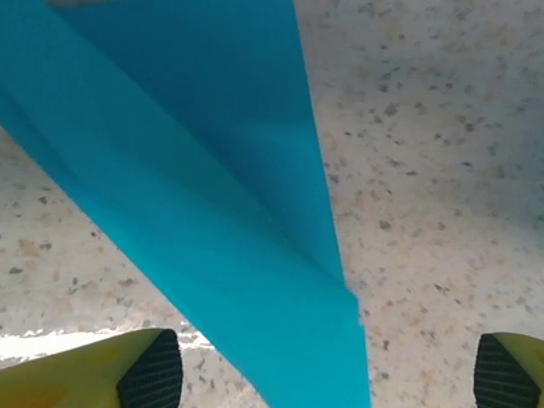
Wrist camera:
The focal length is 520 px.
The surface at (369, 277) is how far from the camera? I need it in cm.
16.1
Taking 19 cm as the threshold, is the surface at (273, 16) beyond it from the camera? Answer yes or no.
No.
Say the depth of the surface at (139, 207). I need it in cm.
13.2
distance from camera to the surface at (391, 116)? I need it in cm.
14.7
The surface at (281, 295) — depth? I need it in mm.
153
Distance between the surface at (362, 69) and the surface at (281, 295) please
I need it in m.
0.069
